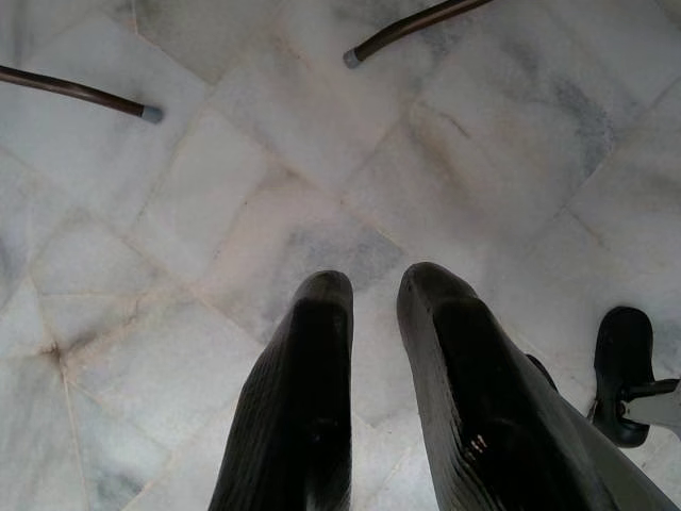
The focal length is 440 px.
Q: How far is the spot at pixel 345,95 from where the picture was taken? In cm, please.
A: 69.7cm
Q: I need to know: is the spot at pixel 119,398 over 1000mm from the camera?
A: no
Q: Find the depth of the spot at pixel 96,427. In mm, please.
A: 719mm
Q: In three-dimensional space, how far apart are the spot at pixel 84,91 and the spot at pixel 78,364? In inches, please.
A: 17.6in
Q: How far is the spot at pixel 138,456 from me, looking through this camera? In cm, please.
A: 70.9cm
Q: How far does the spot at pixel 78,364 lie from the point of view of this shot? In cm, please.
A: 72.7cm
